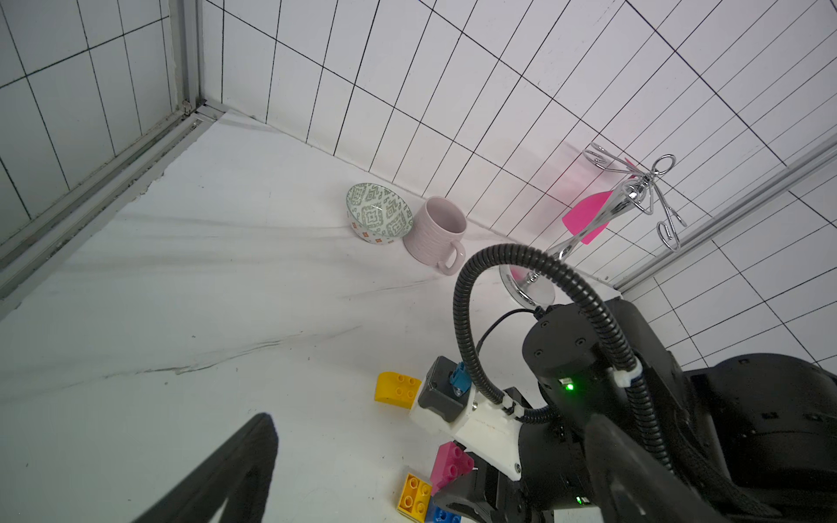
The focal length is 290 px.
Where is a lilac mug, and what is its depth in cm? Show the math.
Location: (443, 235)
Endpoints: (426, 264), (455, 205)
Size in pixels = sqrt((455 - 426)^2 + (264 - 205)^2) = 66 px
True size ≈ 11.7 cm
Distance = focal length * true size / size in pixels = 290 * 11.7 / 66 = 51.4 cm
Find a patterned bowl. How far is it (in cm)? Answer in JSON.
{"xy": [379, 213], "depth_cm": 52.6}
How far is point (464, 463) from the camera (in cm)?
27.0
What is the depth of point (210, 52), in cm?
49.7
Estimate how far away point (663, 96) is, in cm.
56.2
